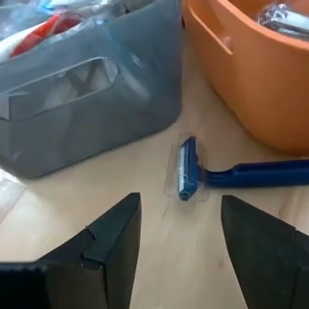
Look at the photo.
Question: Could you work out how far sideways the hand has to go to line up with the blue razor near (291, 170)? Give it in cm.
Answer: right by 5.8

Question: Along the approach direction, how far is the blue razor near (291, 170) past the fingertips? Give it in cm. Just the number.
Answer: 3.3

